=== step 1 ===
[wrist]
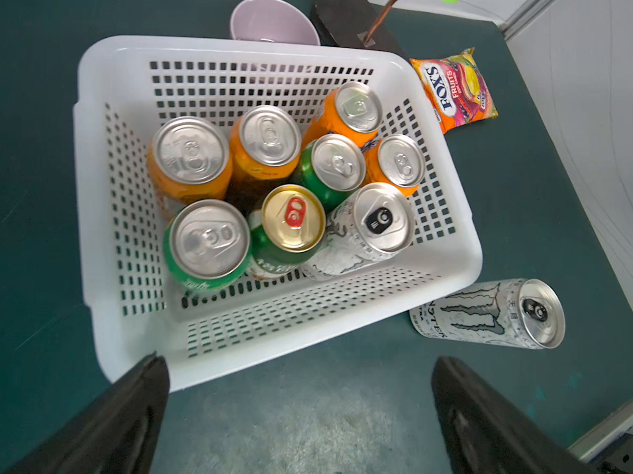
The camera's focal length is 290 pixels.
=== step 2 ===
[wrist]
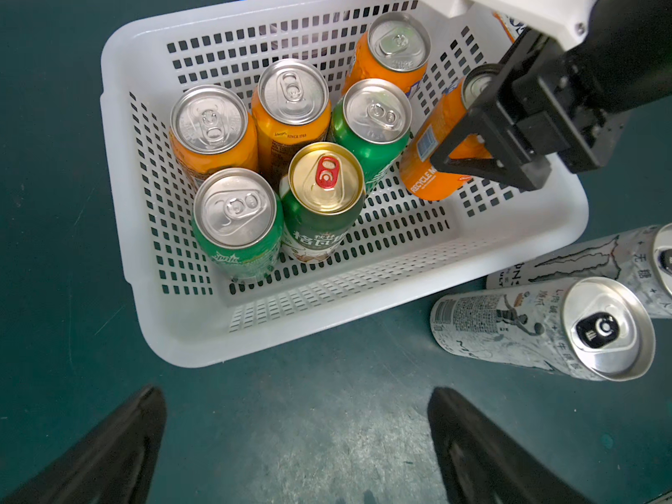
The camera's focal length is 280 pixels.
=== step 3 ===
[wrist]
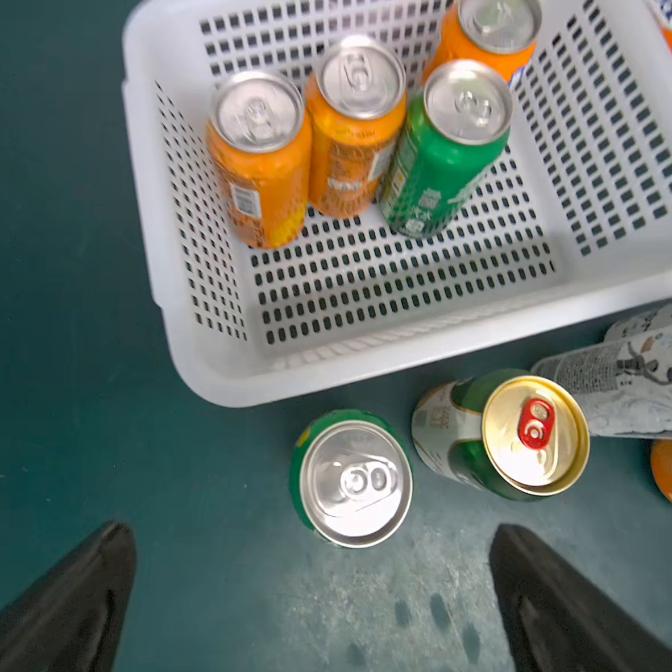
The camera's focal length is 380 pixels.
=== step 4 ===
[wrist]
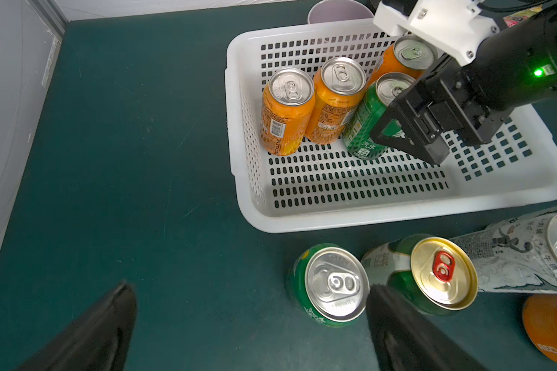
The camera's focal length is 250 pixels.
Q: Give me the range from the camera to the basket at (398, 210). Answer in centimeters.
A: Roughly 24.2 centimetres from the viewpoint.
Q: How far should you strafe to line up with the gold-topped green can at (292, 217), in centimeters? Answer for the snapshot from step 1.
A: 0.7 centimetres to the left to line up with the gold-topped green can at (292, 217).
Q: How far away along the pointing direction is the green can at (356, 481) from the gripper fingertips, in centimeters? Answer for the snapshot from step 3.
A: Estimated 7.2 centimetres.
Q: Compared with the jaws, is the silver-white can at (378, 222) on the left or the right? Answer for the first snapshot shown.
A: From what I can see, right.
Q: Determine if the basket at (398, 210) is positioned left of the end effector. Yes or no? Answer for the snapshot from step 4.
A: No.
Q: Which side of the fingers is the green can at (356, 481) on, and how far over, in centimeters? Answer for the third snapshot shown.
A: Roughly 2.1 centimetres to the right.
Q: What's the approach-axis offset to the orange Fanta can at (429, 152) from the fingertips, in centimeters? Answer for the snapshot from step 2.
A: About 18.5 centimetres, forward only.
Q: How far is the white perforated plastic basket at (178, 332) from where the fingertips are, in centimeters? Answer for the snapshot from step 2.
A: I'd put it at 12.1 centimetres.
